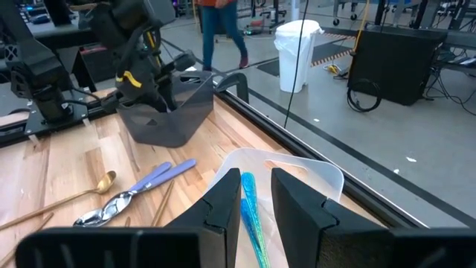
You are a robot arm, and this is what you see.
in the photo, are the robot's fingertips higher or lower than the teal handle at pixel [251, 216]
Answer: higher
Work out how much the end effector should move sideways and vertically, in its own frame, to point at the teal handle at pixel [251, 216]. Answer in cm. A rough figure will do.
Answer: 1 cm to the right / 14 cm down
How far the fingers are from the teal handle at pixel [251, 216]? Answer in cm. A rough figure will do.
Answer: 19 cm
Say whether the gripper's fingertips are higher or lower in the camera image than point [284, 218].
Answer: higher
